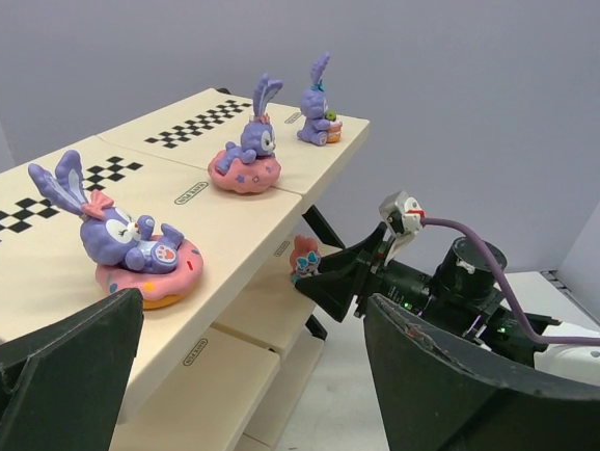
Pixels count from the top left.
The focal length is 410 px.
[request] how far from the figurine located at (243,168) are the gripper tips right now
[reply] 183 mm
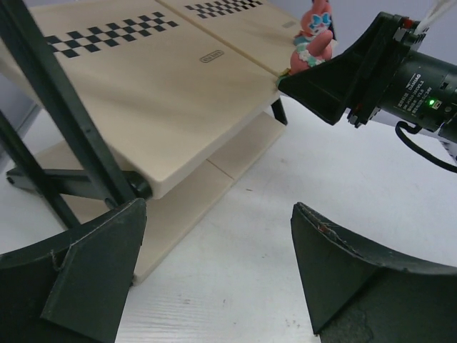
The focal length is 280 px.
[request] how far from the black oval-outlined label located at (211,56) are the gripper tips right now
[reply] 246 mm
